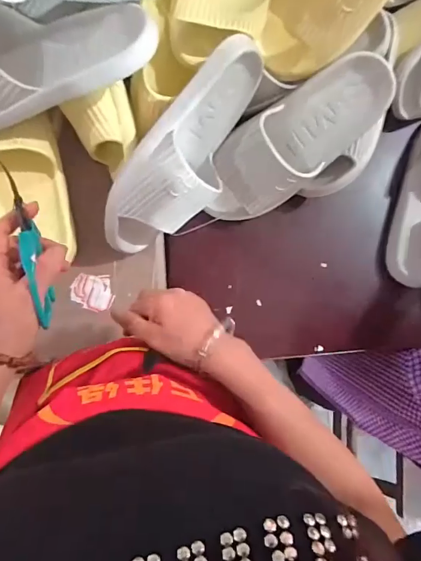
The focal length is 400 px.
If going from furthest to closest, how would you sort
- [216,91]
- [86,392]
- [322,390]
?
[322,390]
[216,91]
[86,392]

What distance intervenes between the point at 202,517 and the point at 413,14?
66.0 cm

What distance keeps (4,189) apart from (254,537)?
437 mm

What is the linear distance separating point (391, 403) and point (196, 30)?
565 millimetres

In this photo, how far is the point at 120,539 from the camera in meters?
0.169

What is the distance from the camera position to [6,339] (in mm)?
323

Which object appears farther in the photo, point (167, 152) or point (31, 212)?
point (167, 152)

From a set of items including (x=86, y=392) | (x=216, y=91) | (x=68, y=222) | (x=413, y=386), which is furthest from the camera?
(x=413, y=386)

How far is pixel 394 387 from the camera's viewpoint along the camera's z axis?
0.606m

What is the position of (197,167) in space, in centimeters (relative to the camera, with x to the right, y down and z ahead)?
(-1.6, -14.1, 49.3)

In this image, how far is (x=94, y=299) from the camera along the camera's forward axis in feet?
1.713

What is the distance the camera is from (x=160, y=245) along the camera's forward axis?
542 mm

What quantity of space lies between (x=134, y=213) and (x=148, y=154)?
6.6 centimetres

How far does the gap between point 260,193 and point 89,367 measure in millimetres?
286

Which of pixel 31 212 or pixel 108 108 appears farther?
pixel 108 108

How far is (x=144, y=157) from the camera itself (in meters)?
0.421

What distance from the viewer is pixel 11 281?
1.057 feet

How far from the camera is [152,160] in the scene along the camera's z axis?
418 mm

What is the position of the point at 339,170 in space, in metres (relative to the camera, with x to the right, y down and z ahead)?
(0.169, -0.145, 0.520)

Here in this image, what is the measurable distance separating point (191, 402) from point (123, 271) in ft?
0.842

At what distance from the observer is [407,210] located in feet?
1.865

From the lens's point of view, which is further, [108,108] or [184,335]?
[108,108]

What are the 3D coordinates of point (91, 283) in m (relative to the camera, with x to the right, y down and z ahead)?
(-0.156, 0.003, 0.521)
